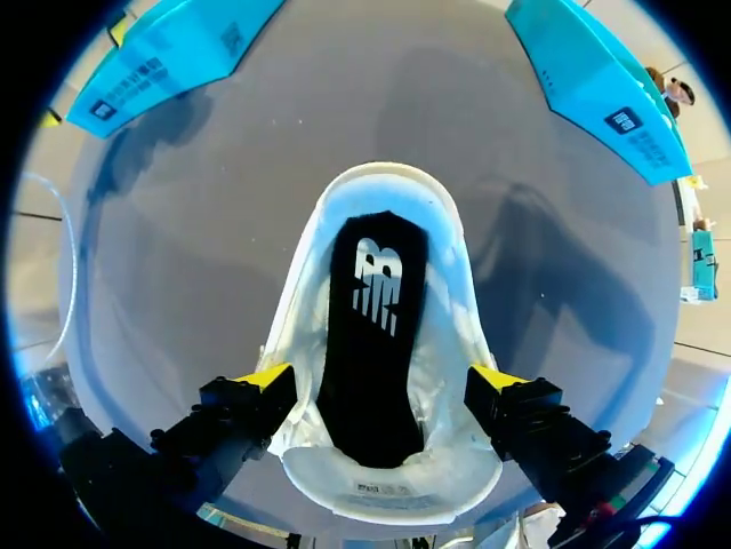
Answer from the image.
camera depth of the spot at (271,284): 18 cm
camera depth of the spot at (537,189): 20 cm
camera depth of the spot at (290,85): 17 cm
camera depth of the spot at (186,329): 18 cm
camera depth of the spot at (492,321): 20 cm
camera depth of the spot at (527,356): 21 cm
